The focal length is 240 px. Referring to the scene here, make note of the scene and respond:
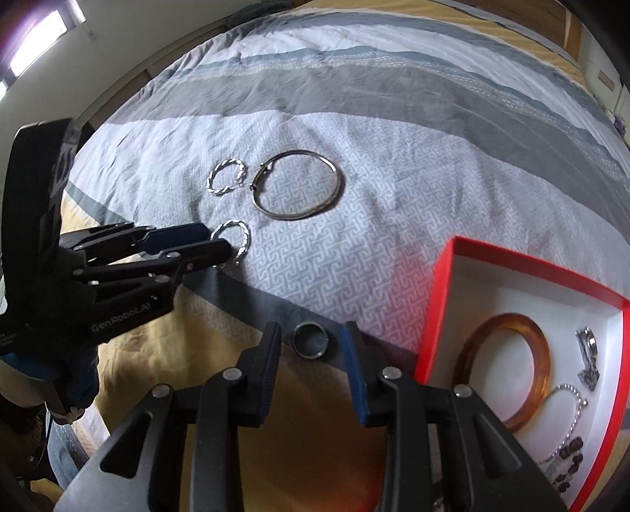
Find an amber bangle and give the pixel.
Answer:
[508,320]

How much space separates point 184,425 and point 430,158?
0.733ft

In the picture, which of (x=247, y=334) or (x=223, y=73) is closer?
(x=247, y=334)

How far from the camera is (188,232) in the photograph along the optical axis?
0.163 m

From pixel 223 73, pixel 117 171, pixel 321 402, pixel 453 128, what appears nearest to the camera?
pixel 321 402

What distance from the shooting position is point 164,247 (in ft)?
0.496

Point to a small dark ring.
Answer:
(310, 355)

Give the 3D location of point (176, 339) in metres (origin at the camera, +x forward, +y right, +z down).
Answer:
(0.146, -0.095, 0.052)

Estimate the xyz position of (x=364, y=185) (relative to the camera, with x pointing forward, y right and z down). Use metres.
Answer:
(0.163, 0.037, -0.057)

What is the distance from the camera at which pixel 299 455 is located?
10.1 centimetres

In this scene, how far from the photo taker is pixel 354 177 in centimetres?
16.8

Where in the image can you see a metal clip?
(588, 355)

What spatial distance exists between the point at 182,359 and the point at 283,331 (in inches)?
3.06

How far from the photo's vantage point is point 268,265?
15.2 cm

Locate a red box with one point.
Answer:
(436, 307)

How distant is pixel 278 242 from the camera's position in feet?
0.516

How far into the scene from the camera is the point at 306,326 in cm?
13.0

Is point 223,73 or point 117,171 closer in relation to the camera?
point 117,171

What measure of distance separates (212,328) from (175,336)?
0.115 ft

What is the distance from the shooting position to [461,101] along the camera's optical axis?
190 mm

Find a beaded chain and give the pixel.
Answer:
(571, 418)

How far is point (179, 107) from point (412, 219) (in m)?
0.426
